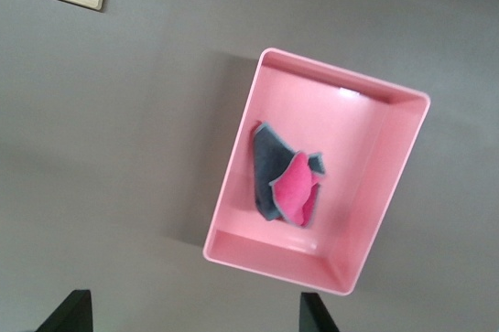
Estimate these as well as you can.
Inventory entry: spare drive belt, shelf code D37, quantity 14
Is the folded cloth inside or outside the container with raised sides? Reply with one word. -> Inside
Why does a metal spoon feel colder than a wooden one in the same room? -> Metal conducts heat away from the skin faster than wood does.
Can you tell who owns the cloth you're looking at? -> No, I can't tell who owns it from the photo.
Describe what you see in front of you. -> A pink rectangular bin holding a crumpled grey and bright pink cloth sits on a plain grey surface, with dark gripper tips at the bottom edge.
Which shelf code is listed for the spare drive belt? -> Shelf code D37
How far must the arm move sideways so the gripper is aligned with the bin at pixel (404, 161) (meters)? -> Right: 0.270 m
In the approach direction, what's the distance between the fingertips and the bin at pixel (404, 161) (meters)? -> 0.339 m
